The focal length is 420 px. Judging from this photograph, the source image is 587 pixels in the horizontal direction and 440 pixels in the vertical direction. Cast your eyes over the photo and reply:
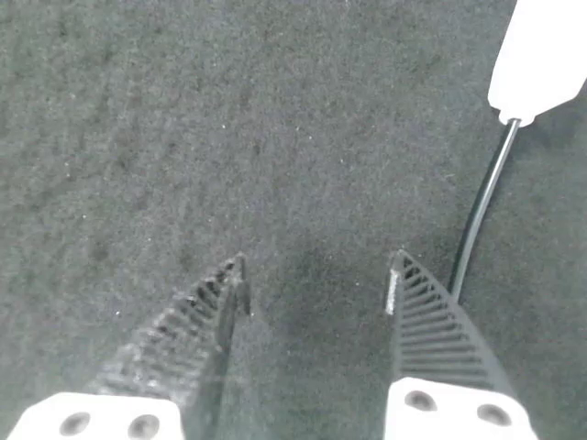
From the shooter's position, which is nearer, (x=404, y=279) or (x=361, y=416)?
(x=404, y=279)

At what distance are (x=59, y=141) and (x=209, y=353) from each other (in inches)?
4.18

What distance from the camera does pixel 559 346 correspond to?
14.2 centimetres

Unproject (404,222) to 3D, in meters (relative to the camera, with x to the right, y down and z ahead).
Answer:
(0.041, 0.003, 0.147)

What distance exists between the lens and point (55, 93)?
15.4cm

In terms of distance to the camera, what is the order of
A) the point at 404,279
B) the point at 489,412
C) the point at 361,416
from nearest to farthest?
the point at 489,412 < the point at 404,279 < the point at 361,416

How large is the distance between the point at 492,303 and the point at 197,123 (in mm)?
122

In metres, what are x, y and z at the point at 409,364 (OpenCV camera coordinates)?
(0.026, 0.032, 0.089)

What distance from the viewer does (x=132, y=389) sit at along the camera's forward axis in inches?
3.15

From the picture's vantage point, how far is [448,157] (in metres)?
0.150

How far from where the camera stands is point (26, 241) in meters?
0.148

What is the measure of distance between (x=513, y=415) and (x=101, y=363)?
0.413 ft

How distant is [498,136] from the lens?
15.1 centimetres

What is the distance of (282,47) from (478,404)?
131 mm

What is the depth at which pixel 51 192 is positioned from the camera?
15.0cm

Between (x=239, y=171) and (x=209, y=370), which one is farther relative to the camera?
(x=239, y=171)

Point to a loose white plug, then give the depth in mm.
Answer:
(539, 54), 138 mm

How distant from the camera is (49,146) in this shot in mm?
152
